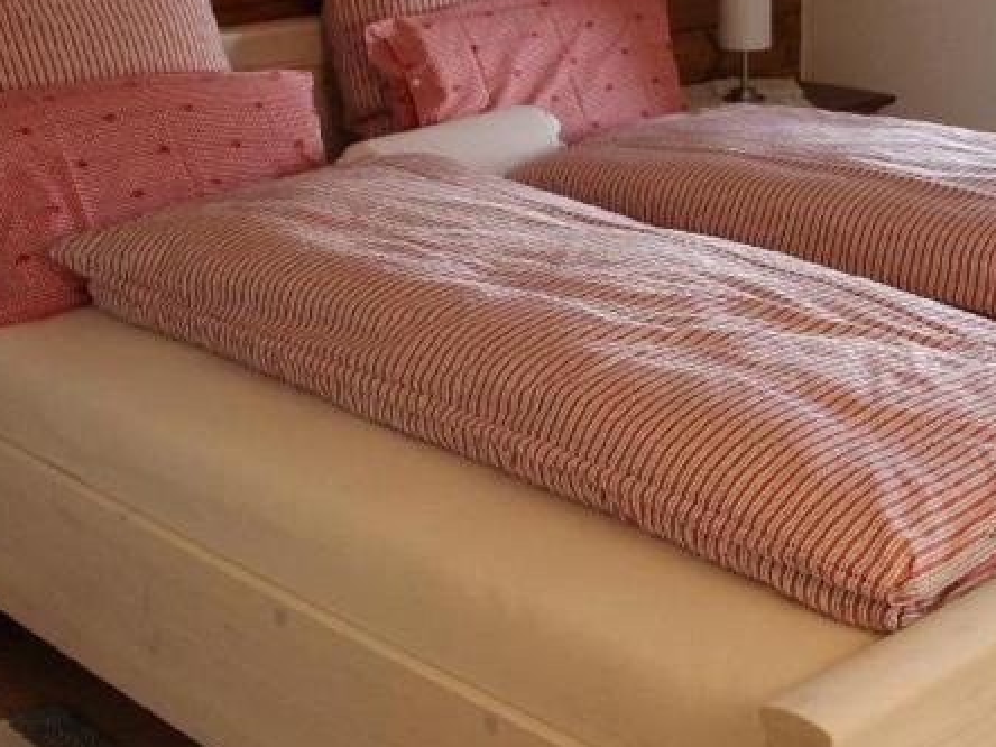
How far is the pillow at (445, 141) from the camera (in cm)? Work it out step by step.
Edges: (344, 163), (554, 115)
Actual size ≈ 36.0 cm
Apparent size = sqrt((554 - 344)^2 + (163 - 115)^2) = 215 px
Focal length ≈ 1930 px
Distance = focal length * actual size / apparent size = 1930 * 36.0 / 215 = 323.2 cm
